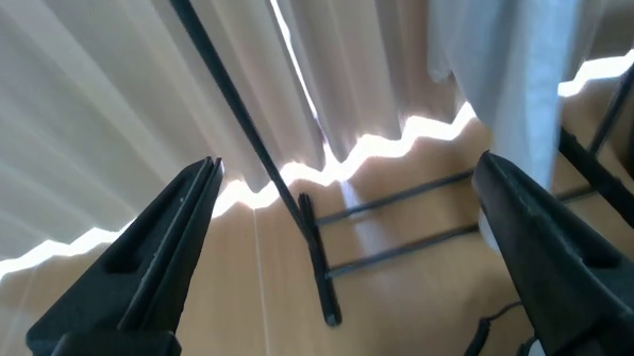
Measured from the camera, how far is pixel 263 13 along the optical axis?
74.4 centimetres

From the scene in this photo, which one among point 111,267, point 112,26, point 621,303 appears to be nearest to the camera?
point 621,303

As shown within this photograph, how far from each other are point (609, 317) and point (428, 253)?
780mm

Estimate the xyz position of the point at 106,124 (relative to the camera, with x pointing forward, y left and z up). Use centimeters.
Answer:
(86.5, 52.3, 13.2)

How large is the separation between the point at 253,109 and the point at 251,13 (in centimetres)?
23.9

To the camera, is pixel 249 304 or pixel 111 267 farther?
pixel 249 304

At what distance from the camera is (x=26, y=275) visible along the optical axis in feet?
3.773

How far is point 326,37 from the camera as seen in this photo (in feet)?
2.595

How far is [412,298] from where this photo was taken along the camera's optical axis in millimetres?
793

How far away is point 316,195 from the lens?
3.378 feet

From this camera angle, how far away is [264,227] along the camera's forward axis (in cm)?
102.1

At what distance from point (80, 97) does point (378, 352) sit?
885 mm

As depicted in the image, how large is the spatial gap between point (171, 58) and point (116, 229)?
684mm

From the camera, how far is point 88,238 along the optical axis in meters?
1.170

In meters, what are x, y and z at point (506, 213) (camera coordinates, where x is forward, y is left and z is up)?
(0.156, -0.086, -0.016)

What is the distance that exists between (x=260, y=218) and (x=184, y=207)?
913mm

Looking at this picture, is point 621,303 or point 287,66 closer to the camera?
point 621,303

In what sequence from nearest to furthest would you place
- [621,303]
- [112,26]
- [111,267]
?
[621,303], [111,267], [112,26]

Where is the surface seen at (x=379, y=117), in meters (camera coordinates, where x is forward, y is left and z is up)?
(0.979, -0.174, 0.171)

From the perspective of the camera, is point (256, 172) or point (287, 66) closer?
point (287, 66)

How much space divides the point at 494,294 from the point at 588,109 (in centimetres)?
61.0

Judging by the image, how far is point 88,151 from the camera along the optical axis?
91.3 centimetres

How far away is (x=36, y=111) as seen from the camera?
811 mm
